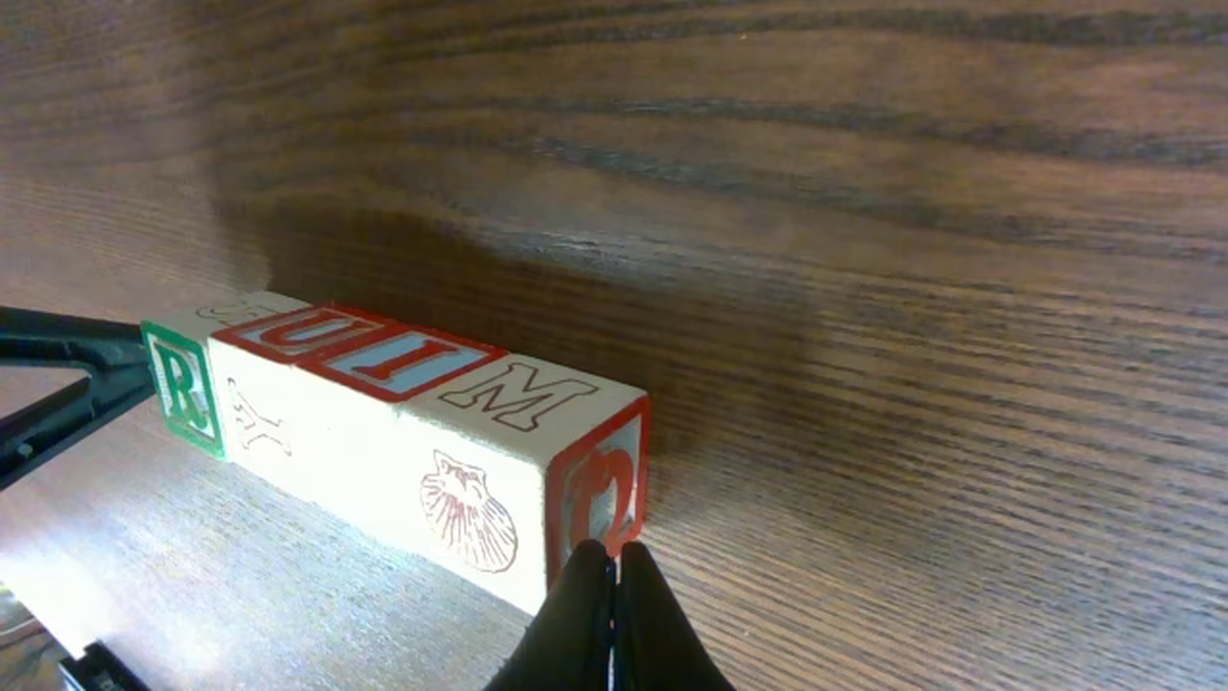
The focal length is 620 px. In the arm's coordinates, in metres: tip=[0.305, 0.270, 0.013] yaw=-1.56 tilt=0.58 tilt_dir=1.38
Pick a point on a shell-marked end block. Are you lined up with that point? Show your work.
Shell-marked end block: at (482, 507)
Where the gripper would land: (676, 501)
Error right in the image ≈ -0.017 m
Error up in the image ≈ 0.009 m
Image right, in the arm's axes = (cos(yaw), sin(yaw)) = (cos(-1.56), sin(-1.56)) = (0.011, -1.000)
Image up, in the arm's axes = (-sin(yaw), cos(yaw)) = (1.000, 0.011)
Move = error right × image right + error up × image up = -0.017 × (0.011, -1.000) + 0.009 × (1.000, 0.011) = (0.009, 0.017) m
New position = tip + move = (0.305, 0.270) + (0.009, 0.017) = (0.314, 0.287) m
Distance to move = √(0.009² + 0.017²) = 0.019 m
Lined up (within 0.02 m)? 0.019 < 0.02, so yes
